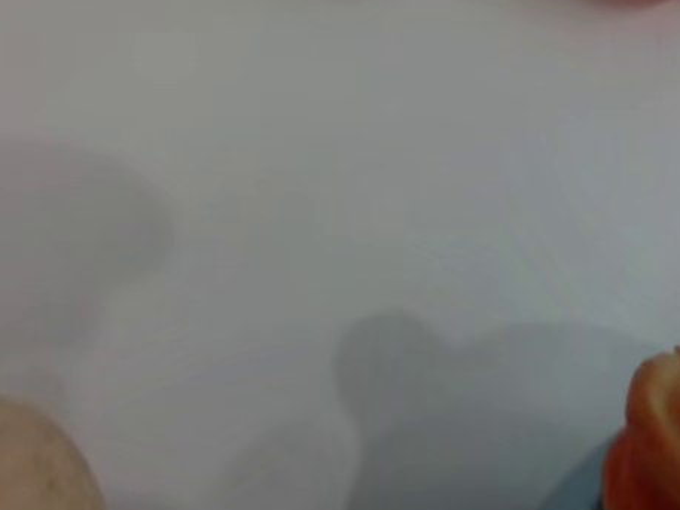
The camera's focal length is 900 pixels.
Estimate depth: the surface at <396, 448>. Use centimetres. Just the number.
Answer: 24
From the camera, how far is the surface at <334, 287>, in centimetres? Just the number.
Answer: 25
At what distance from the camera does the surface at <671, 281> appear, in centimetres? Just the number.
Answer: 29
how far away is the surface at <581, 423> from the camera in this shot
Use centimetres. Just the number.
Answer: 26
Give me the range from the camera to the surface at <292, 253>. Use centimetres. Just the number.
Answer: 25
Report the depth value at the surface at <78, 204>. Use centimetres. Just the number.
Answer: 24
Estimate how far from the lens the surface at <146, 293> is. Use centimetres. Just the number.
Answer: 24
